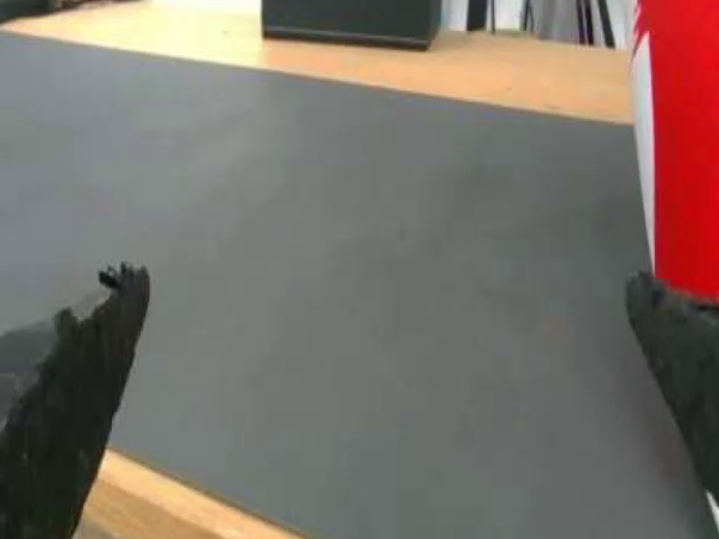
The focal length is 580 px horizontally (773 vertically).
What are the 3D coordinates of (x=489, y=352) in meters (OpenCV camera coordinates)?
(0.058, 0.028, 0.261)

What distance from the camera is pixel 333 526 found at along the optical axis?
0.628 feet

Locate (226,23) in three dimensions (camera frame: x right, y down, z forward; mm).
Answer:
(-178, -248, 785)

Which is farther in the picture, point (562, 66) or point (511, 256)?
point (562, 66)

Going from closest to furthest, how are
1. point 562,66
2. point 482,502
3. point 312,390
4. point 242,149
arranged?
point 482,502
point 312,390
point 242,149
point 562,66

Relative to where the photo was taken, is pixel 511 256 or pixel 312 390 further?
pixel 511 256

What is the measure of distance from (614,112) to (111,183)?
16.52 inches

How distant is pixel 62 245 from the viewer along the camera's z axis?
12.88 inches

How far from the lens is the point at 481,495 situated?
20.2 centimetres

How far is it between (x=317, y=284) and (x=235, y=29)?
52.3 cm

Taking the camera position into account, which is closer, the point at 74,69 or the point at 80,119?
the point at 80,119

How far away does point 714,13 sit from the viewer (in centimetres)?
15.2

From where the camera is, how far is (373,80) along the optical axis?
1.919ft

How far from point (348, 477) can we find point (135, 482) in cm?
7.7

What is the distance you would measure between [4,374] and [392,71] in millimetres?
557

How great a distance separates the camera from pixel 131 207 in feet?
1.194

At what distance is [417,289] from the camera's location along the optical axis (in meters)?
0.299

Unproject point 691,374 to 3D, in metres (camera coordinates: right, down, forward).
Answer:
(0.060, 0.014, 0.106)

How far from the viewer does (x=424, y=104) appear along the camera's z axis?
1.713 ft

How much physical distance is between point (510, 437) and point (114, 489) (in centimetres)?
14.7

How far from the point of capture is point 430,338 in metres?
0.268

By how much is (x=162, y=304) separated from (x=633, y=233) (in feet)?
0.877

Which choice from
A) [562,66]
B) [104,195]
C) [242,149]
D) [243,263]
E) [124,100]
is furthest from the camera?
[562,66]
